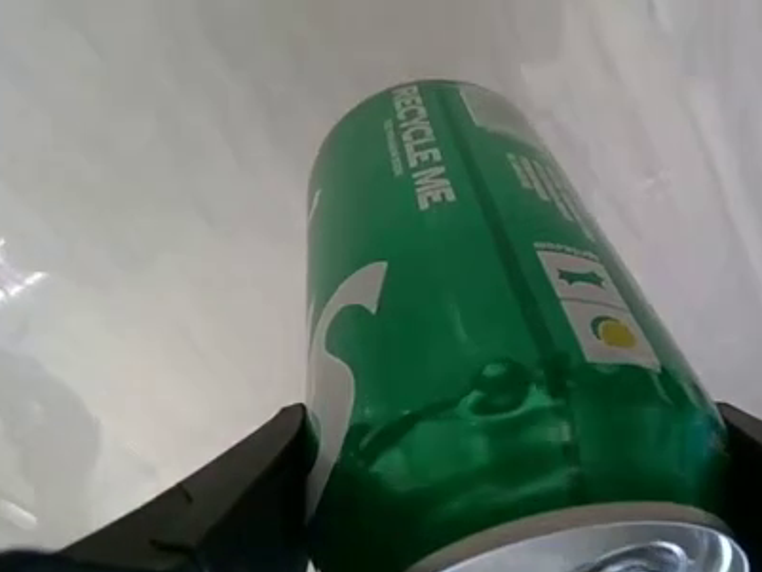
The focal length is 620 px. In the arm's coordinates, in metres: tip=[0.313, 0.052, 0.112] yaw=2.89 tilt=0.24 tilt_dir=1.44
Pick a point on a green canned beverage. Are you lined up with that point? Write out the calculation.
Green canned beverage: at (529, 559)
Where the gripper would land: (516, 443)
Error right in the image ≈ -0.003 m
Error up in the image ≈ 0.015 m, after correcting for the viewing angle (in raw pixels, the point is below the landing spot)
Image right, in the arm's axes = (cos(yaw), sin(yaw)) = (cos(2.89), sin(2.89)) = (-0.969, 0.249)
Image up, in the arm's axes = (-sin(yaw), cos(yaw)) = (-0.249, -0.969)
Move = error right × image right + error up × image up = -0.003 × (-0.969, 0.249) + 0.015 × (-0.249, -0.969) = (-0.001, -0.015) m
Target = tip + move = (0.313, 0.052) + (-0.001, -0.015) = (0.312, 0.037) m
Length of the move = √((-0.001)² + (-0.015)²) = 0.015 m
Lined up (within 0.02 m)? 0.015 < 0.02, so yes
